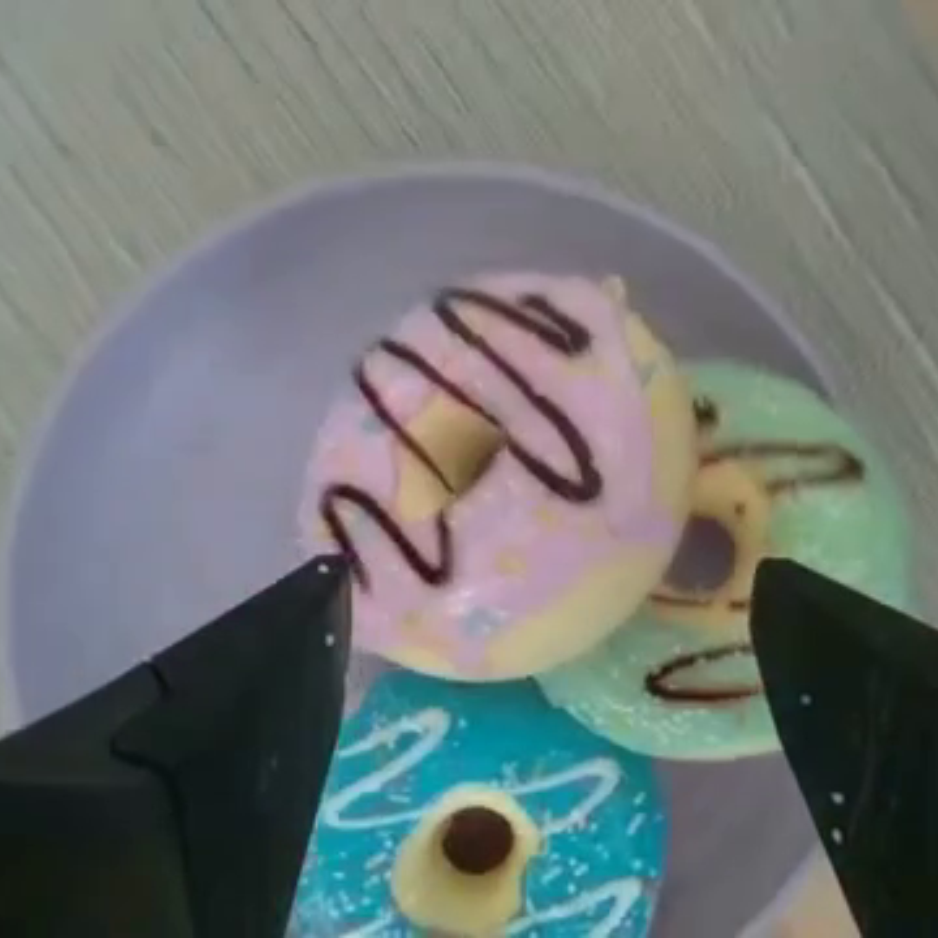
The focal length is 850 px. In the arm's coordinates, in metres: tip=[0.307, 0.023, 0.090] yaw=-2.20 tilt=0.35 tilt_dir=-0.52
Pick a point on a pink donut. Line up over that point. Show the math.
Pink donut: at (498, 472)
Spot straight below the gripper: (553, 580)
Gap right in the picture ≈ -0.011 m
Gap up in the picture ≈ 0.018 m
Picture right, in the arm's axes = (cos(yaw), sin(yaw)) = (cos(-2.20), sin(-2.20)) = (-0.589, -0.808)
Picture up, in the arm's axes = (-sin(yaw), cos(yaw)) = (0.808, -0.589)
Move = gap right × picture right + gap up × picture up = -0.011 × (-0.589, -0.808) + 0.018 × (0.808, -0.589) = (0.021, -0.002) m
Target = tip + move = (0.307, 0.023) + (0.021, -0.002) = (0.328, 0.021) m
Distance to move = √(0.021² + (-0.002)²) = 0.021 m
Lined up before moving (within 0.02 m)? 0.021 ≥ 0.02, so no
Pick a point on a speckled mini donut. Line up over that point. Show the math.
Speckled mini donut: at (793, 491)
Spot straight below the gripper: (553, 580)
Gap right in the picture ≈ 0.047 m
Gap up in the picture ≈ 0.014 m
Picture right, in the arm's axes = (cos(yaw), sin(yaw)) = (cos(-2.20), sin(-2.20)) = (-0.589, -0.808)
Picture up, in the arm's axes = (-sin(yaw), cos(yaw)) = (0.808, -0.589)
Move = gap right × picture right + gap up × picture up = 0.047 × (-0.589, -0.808) + 0.014 × (0.808, -0.589) = (-0.016, -0.046) m
Target = tip + move = (0.307, 0.023) + (-0.016, -0.046) = (0.291, -0.023) m
Distance to move = √((-0.016)² + (-0.046)²) = 0.049 m
Lined up before moving (within 0.02 m)? 0.049 ≥ 0.02, so no
